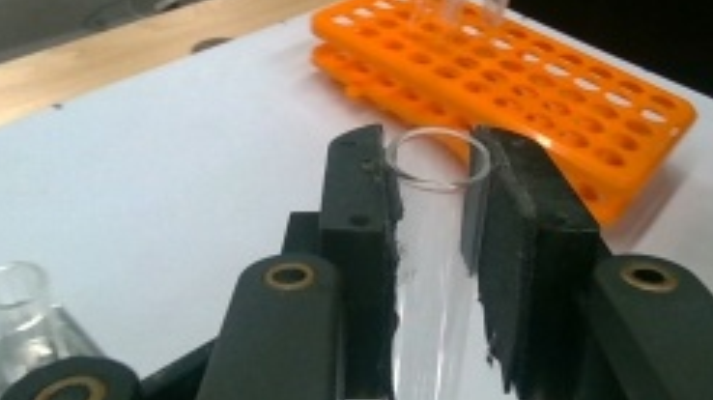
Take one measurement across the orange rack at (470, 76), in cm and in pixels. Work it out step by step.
Actual span ≈ 24.0 cm
Edge pixels: (335, 6), (653, 166)
Span in pixels = √((653 - 335)² + (166 - 6)²) = 356 px
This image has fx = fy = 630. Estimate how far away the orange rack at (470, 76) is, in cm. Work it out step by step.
Depth = focal length · actual span / span in pixels = 630 · 24.0 / 356 = 42.5 cm
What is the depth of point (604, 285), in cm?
7.2
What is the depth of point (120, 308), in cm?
29.2
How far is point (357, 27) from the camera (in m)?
0.436
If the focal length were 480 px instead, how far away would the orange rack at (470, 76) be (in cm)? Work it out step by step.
Depth = focal length · actual span / span in pixels = 480 · 24.0 / 356 = 32.4 cm
